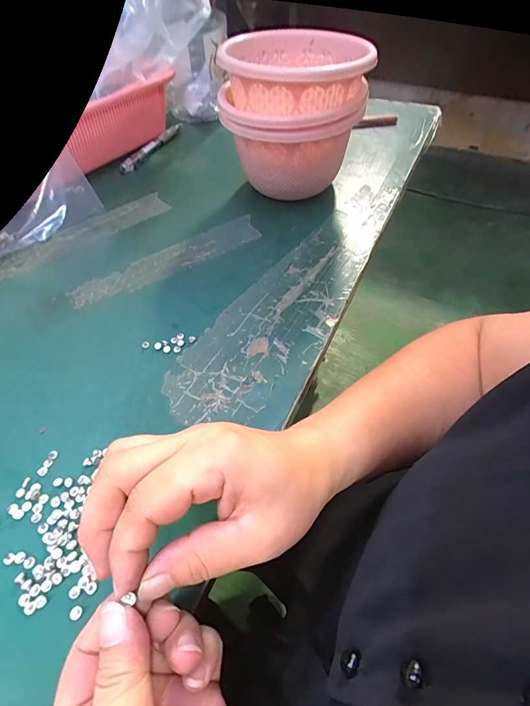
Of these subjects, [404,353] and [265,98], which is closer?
[404,353]

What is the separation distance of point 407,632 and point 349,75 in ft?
1.272

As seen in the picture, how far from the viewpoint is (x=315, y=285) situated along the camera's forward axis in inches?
13.76

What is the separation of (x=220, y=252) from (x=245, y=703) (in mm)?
386

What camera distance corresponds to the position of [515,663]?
120 millimetres

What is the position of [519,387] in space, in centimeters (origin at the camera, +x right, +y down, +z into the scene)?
(13.9, 1.9, 20.6)

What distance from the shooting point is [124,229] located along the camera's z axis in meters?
0.415

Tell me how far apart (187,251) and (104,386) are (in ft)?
0.546

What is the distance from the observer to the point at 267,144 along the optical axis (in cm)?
36.0

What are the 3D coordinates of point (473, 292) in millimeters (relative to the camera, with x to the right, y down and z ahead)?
(720, -210, 1305)

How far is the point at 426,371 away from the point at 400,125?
16.15 inches

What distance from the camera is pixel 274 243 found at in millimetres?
387

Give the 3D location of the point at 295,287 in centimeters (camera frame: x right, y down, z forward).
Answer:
(2.8, -6.0, 35.0)

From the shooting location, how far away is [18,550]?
22.8cm

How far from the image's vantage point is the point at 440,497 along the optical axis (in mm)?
191

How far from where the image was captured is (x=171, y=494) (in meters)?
0.154

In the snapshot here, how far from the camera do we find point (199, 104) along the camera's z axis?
554 millimetres

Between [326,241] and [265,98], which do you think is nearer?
[265,98]

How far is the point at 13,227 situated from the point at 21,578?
0.353 meters

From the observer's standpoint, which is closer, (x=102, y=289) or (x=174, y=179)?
(x=102, y=289)

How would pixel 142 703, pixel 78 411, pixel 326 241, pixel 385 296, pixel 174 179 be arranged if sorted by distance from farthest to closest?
pixel 385 296, pixel 174 179, pixel 326 241, pixel 78 411, pixel 142 703

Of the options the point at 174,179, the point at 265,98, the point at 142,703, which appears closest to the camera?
the point at 142,703

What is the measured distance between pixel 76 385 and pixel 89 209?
0.241 m
